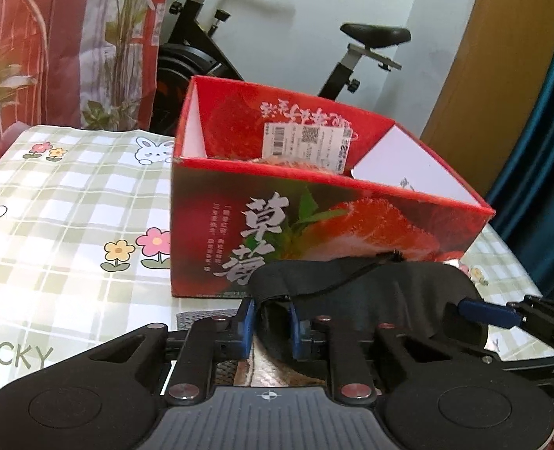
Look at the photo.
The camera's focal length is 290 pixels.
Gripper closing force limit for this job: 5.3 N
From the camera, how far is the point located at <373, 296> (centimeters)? 18.8
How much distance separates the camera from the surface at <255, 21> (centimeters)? 103.2
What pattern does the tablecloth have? It has a pale checked pattern with flowers and a white bunny.
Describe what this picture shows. A black gripper reaches toward a dark, curved piece of fabric in front of an open red cardboard box on a table with a patterned cloth, with an exercise bike in the background.
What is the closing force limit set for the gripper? The gripper's closing force limit is 5.3 N.
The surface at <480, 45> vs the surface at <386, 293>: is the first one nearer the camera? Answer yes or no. no
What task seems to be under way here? Picking up or handling a black fabric item
